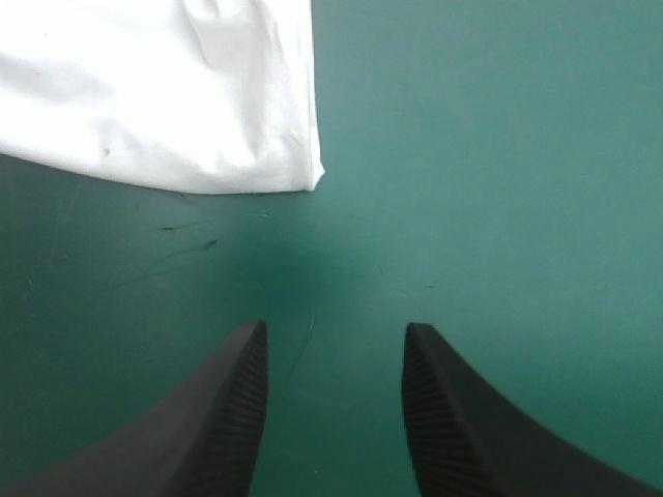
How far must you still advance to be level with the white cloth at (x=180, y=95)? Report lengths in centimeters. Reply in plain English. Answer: The white cloth at (x=180, y=95): 12 cm.
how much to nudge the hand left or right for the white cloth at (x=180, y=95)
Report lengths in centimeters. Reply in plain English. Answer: Best guess: 6 cm to the left.
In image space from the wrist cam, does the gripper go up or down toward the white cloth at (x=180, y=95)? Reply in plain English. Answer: Up, in its own frame.
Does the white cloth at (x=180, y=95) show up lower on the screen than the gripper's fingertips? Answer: No.
